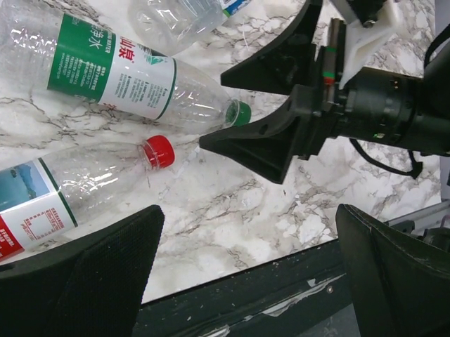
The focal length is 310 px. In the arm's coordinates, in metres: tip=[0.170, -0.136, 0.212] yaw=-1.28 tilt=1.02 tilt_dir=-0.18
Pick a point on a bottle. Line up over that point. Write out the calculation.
Bottle: pixel (36, 199)
Where the gripper would land: (135, 187)
Offset right in the image ~ -0.083 m
Offset up in the image ~ -0.002 m
Image right, in the arm's axes = (cos(yaw), sin(yaw)) = (cos(-1.28), sin(-1.28)) = (0.287, -0.958)
Image up, in the arm's axes = (-sin(yaw), cos(yaw)) = (0.958, 0.287)
Move = offset right * image right + offset up * image up = -0.083 * (0.287, -0.958) + (-0.002) * (0.958, 0.287) = (-0.026, 0.079) m
Goal = tip + move = (0.170, -0.136) + (-0.026, 0.079) = (0.144, -0.057) m
Length of the move = sqrt((-0.026)**2 + 0.079**2) = 0.083 m
Lined up before the move (within 0.02 m)? 0.083 >= 0.02, so no
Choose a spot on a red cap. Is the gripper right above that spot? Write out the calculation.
Red cap: pixel (158, 147)
Where the gripper would land: (135, 187)
Offset right in the image ~ 0.011 m
Offset up in the image ~ 0.041 m
Image right, in the arm's axes = (cos(yaw), sin(yaw)) = (cos(-1.28), sin(-1.28)) = (0.287, -0.958)
Image up, in the arm's axes = (-sin(yaw), cos(yaw)) = (0.958, 0.287)
Move = offset right * image right + offset up * image up = 0.011 * (0.287, -0.958) + 0.041 * (0.958, 0.287) = (0.042, 0.001) m
Goal = tip + move = (0.170, -0.136) + (0.042, 0.001) = (0.212, -0.135) m
Length of the move = sqrt(0.042**2 + 0.001**2) = 0.042 m
Lined up (within 0.02 m)? 0.042 >= 0.02, so no
